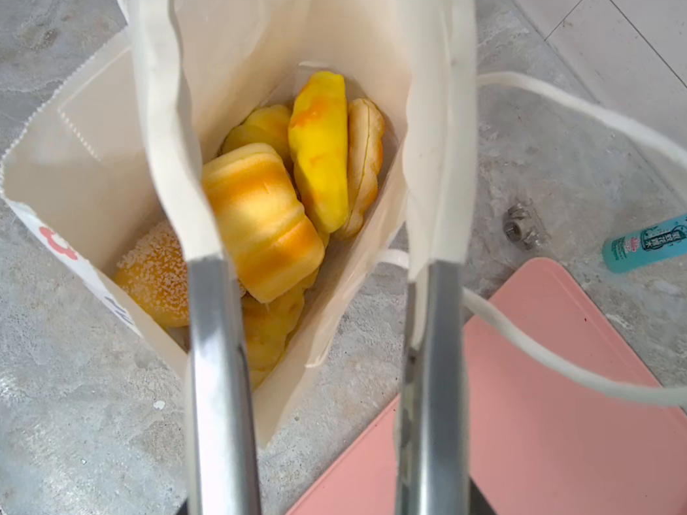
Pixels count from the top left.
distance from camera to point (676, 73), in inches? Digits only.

19

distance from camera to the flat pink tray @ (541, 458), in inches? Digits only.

17

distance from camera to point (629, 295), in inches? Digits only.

20

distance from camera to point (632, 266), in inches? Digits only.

19

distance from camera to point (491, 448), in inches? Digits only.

17

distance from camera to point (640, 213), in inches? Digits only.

21

